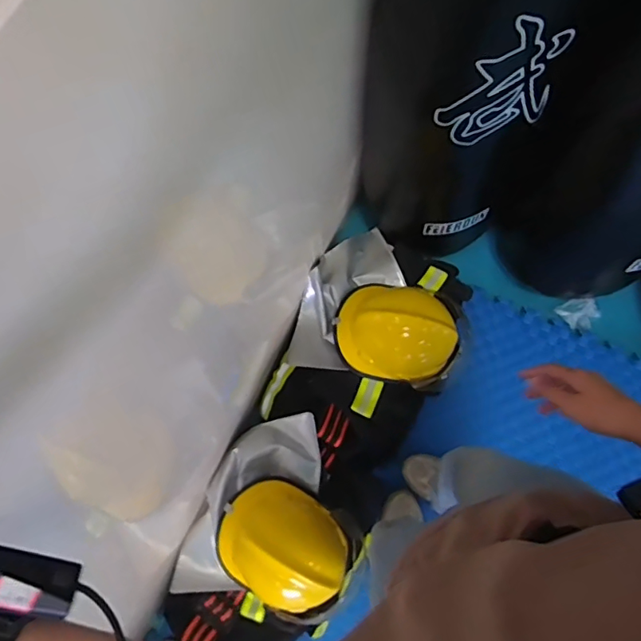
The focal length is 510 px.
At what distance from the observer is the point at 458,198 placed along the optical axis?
1272mm

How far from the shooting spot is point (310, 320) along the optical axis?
133.3 cm

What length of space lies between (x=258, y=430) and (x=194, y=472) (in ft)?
0.591

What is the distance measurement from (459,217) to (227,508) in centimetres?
91.5

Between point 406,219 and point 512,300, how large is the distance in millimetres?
392

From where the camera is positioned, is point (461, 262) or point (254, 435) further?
point (461, 262)

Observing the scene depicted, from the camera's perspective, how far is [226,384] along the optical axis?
120.8 centimetres

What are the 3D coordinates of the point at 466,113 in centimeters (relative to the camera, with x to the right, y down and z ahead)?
(24.8, -35.0, 87.0)

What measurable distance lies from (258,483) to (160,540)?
25.5cm

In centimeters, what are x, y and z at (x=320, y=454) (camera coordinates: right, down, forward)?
(0.1, 31.7, 122.3)

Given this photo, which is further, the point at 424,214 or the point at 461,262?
the point at 461,262

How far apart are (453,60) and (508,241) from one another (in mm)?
840

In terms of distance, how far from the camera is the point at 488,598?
32.1 cm

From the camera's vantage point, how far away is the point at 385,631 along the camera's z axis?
38.2cm

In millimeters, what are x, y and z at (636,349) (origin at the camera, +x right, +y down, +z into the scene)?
(854, 79, 1392)

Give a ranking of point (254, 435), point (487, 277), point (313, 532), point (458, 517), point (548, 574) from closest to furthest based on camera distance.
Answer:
1. point (548, 574)
2. point (458, 517)
3. point (313, 532)
4. point (254, 435)
5. point (487, 277)

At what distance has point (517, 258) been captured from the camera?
1540 mm

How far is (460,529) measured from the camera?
1.590 feet

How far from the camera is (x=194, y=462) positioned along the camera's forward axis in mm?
1213

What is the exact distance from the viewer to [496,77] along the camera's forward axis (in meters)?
0.800

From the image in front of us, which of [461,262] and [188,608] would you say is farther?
[461,262]

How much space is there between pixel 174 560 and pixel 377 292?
2.622ft

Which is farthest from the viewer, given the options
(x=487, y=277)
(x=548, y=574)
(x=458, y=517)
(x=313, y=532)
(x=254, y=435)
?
(x=487, y=277)
